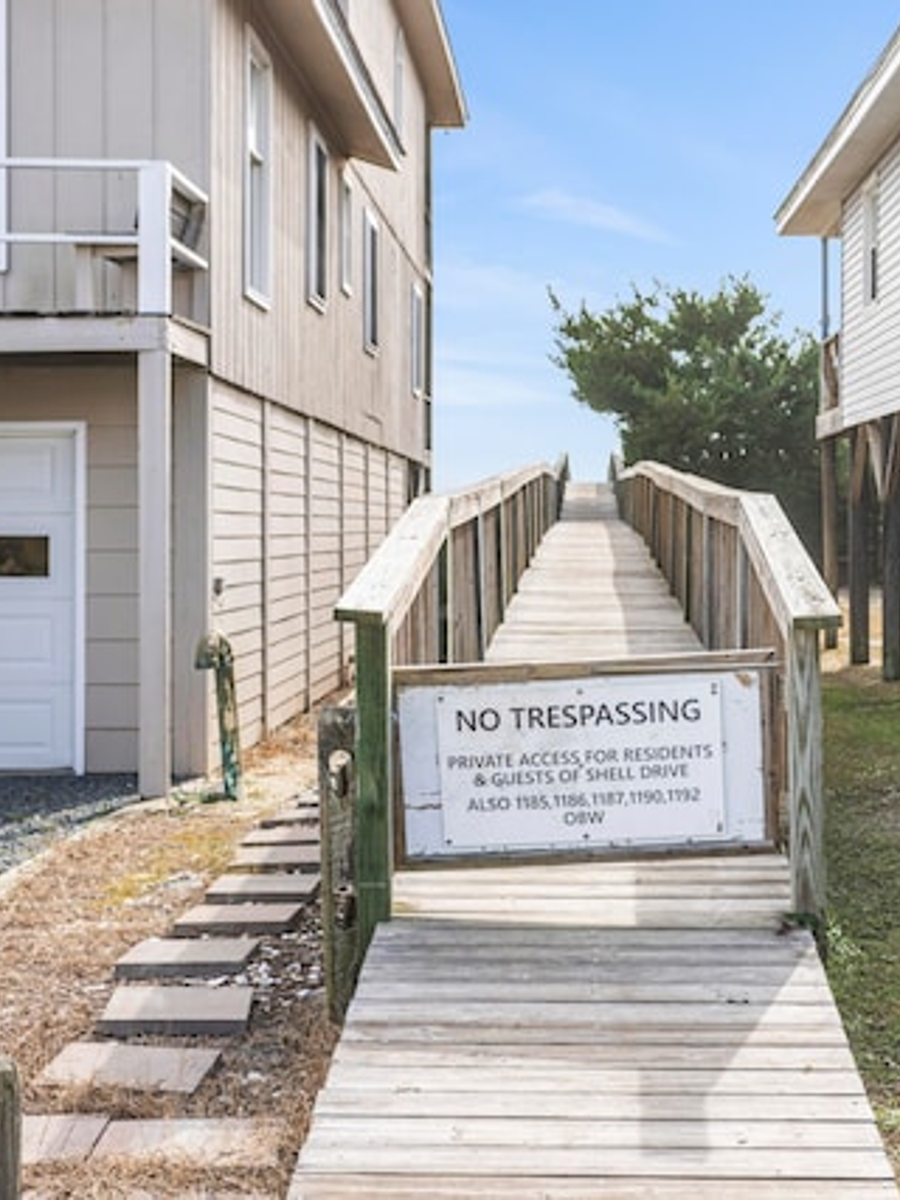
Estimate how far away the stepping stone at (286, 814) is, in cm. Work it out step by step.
Edge pixels: (259, 821), (320, 818)
True size ≈ 33.6 cm
Size in pixels = √((320 - 259)² + (821 - 818)²) = 61 px
Focal length ≈ 1600 px
Distance from the camera = focal length · true size / size in pixels = 1600 · 33.6 / 61 = 881.3 cm
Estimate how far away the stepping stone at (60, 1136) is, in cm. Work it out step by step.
Edge pixels: (21, 1124), (108, 1123)
True size ≈ 23.9 cm
Size in pixels = √((108 - 21)² + (1124 - 1123)²) = 87 px
Distance from the camera = focal length · true size / size in pixels = 1600 · 23.9 / 87 = 439.5 cm
